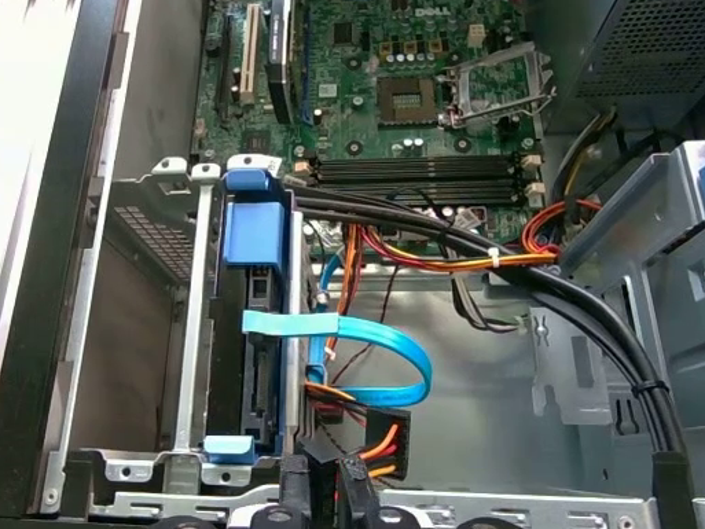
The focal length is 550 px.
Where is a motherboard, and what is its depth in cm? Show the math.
Location: (417, 91)
Opposite edges: (202, 64), (545, 104)
Size in pixels = √((545 - 202)² + (104 - 64)²) = 345 px
Actual size ≈ 25.5 cm
Depth = focal length · actual size / size in pixels = 550 · 25.5 / 345 = 40.7 cm
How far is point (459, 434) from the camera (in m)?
0.33
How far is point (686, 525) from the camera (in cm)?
15.7
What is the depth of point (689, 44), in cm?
30.1
